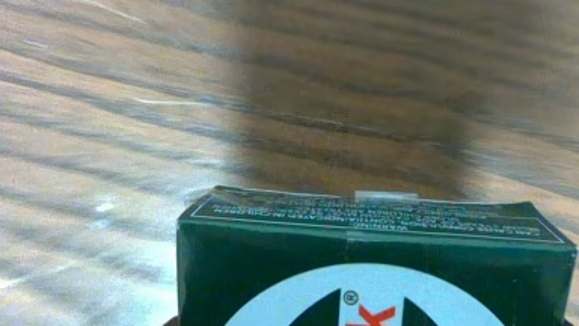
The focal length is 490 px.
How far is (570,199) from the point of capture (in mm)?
129

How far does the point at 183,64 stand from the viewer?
5.31 inches

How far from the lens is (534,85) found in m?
0.125

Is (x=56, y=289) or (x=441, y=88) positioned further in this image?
(x=56, y=289)

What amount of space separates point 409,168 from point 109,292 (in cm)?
9.4

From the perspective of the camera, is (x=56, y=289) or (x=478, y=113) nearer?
(x=478, y=113)

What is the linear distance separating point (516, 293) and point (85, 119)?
0.386 feet

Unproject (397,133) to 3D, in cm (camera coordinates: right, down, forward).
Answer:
(3.0, -0.8, 13.2)

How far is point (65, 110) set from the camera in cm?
14.1

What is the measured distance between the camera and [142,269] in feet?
0.482

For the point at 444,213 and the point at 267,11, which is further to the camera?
the point at 267,11

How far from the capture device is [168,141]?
5.48 inches

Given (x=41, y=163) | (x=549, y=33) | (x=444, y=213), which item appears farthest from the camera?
(x=41, y=163)

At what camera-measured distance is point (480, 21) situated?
0.124 metres

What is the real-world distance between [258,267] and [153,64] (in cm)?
8.1

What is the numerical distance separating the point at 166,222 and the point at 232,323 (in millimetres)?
72

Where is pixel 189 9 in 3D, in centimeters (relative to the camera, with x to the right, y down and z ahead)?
(-2.6, -4.0, 13.2)

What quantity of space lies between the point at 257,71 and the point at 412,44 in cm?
4.2

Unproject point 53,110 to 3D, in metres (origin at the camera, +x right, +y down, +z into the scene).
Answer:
(-0.063, -0.014, 0.141)

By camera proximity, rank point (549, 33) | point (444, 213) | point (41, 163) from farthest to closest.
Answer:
point (41, 163)
point (549, 33)
point (444, 213)

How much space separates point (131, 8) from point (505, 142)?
10.6 cm

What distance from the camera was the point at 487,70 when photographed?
126 millimetres

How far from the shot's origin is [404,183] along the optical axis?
0.440ft
